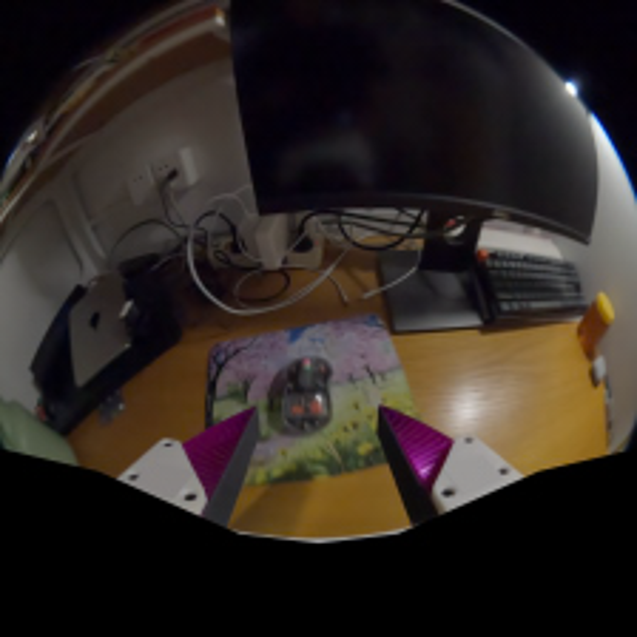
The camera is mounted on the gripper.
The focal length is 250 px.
Prompt: How far apart, point to point, are point <288, 194> and point <112, 254>? (Unit: cm) A rough figure will do. Just the number.
Response: 66

Prompt: Tell which is farther away: point <160, 356> or point <186, 203>.
Response: point <186, 203>

Prompt: What's the z-distance of point <146, 433> from the camera? (Unit: cm) A rough figure will do. Just the number.
Response: 27

Prompt: Tell me the distance between the camera and point <499, 376>. (Unit: cm) A rough figure will do. Just the number.
Response: 28

Prompt: Of point <112, 254> and point <288, 194>, which one is farther from the camera?
Response: point <112, 254>

Prompt: From this vantage point, how far off is point <305, 410>? (Unit: cm) A rough figure will do. Just the number.
Response: 26

Prompt: Between point <305, 410> and point <499, 376>, what's the distance? (Unit: cm) A rough figure will do. Just the number.
Response: 28

Prompt: Give an estimate of the distance between point <146, 433> and point <160, 356>. (Unit: cm) A rough figure will do. Just the number.
Response: 14

